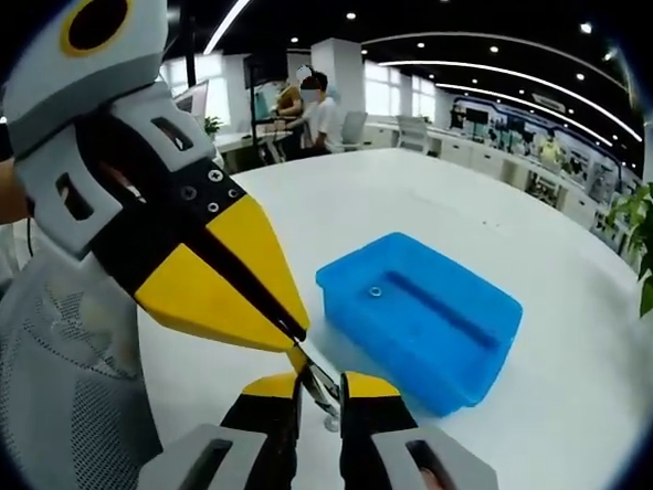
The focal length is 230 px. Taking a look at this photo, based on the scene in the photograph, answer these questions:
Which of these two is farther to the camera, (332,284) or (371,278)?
(371,278)

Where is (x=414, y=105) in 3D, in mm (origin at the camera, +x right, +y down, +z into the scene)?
(2119, -3358, 4581)

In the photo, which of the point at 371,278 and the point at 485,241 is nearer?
the point at 371,278

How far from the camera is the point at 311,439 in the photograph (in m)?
0.12

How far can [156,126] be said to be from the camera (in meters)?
0.07

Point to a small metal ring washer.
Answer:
[374,293]

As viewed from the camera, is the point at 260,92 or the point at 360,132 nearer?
the point at 260,92

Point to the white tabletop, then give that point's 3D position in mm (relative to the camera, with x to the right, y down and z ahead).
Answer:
(427,199), at (229, -106, 493)

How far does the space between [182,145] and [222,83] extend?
4.36 meters

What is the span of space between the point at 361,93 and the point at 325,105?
2340mm

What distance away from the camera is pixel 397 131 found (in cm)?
258.9

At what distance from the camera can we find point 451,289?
0.21 meters

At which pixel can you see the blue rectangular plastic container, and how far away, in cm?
[427, 321], 21.2 cm

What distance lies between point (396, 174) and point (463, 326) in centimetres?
54.4

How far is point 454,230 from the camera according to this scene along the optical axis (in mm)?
377

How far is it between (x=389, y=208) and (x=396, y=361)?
1.126 ft

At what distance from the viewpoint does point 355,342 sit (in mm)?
195

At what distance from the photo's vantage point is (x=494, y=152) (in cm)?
178.6

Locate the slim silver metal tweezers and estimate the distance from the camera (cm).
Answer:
[314,369], 8.4 cm

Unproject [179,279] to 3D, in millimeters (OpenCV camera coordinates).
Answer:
(-37, 8, 50)

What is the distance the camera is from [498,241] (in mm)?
349
